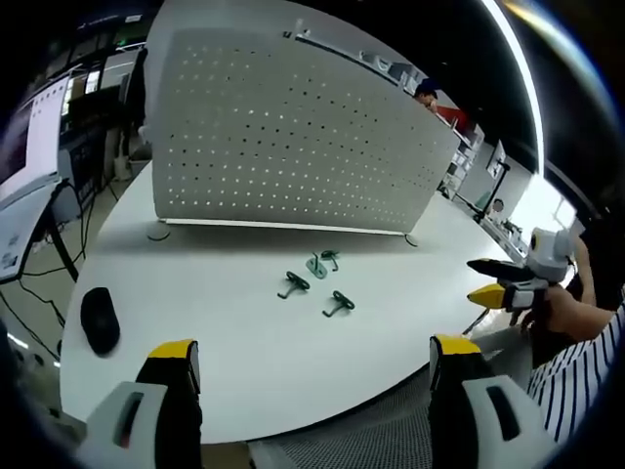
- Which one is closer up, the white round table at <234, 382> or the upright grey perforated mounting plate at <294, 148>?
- the white round table
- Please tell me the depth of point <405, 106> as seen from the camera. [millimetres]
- 336 millimetres
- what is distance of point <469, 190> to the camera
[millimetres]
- 3791 millimetres
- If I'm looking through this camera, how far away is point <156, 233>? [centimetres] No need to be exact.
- 32 centimetres
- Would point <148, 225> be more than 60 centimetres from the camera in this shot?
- no
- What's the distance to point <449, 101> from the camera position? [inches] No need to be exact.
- 110 inches
